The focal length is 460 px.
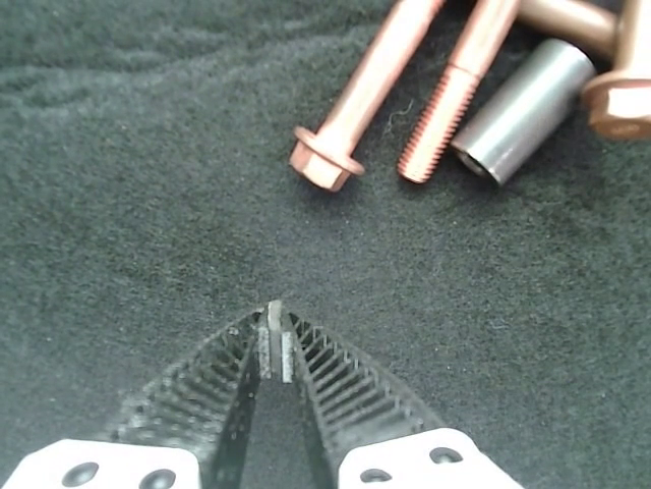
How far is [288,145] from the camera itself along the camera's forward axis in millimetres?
149

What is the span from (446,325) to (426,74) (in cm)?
8.1

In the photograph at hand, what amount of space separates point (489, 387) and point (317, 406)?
86 mm

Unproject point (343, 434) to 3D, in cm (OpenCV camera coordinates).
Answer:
(0.3, 3.5, 8.4)

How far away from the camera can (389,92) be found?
0.146m

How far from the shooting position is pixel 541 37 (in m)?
0.143

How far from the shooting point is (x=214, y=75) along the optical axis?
0.484 ft

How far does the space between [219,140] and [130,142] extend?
2.9 centimetres

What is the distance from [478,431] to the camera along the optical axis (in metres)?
0.156

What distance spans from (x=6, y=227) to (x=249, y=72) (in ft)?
0.318

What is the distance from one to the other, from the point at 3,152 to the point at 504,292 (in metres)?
0.172

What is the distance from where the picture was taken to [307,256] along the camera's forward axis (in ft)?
0.500

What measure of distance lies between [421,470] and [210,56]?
131 millimetres

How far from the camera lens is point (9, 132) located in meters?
0.152

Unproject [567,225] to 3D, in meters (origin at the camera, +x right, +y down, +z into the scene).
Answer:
(0.077, -0.005, 0.148)

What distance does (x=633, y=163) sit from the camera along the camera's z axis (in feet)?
0.476

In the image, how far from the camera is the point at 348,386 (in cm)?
9.6

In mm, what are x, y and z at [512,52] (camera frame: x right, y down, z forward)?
(58, -59, 145)
